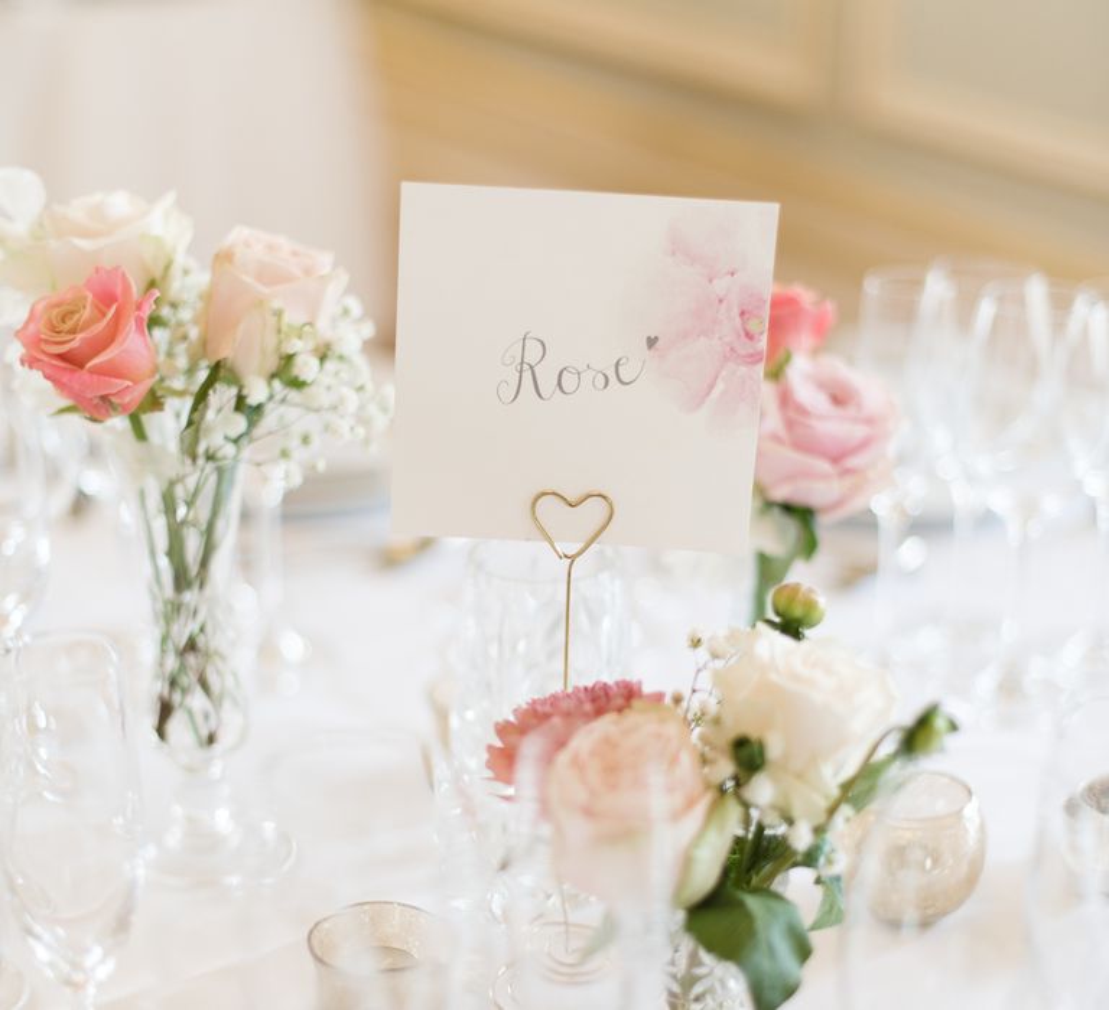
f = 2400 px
> Estimate the distance that separates the gold wire card holder at x=571, y=554 and the mercury glass votive holder at x=924, y=850. Report lengths in cm. No need to be exact.
Approximately 17 cm
> What's the camera depth reading for the white place card (cm)? No need to be exact.
Approximately 86 cm
> Could you check if the spot at pixel x=855, y=492 is closer to the camera than 200 cm? Return a boolean.
True
